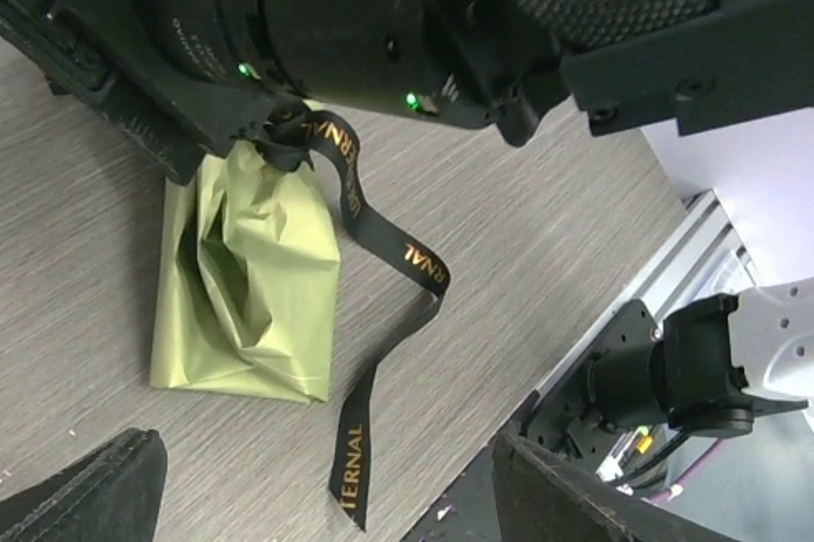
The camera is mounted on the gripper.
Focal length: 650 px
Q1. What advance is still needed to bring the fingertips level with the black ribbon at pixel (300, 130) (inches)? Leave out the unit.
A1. 9.2

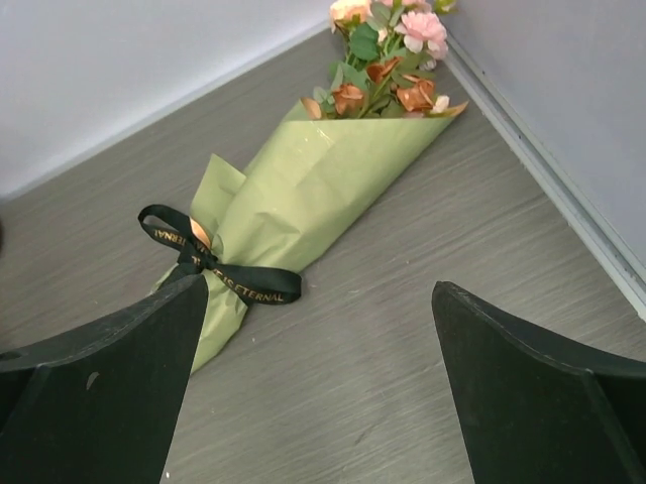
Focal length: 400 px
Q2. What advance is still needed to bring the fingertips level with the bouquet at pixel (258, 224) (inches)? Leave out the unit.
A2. 7.9

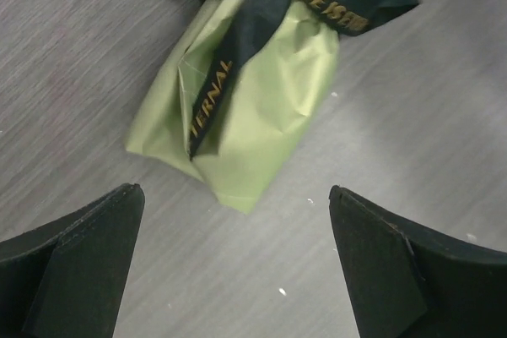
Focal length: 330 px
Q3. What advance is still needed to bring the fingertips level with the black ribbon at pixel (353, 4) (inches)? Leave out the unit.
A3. 4.6

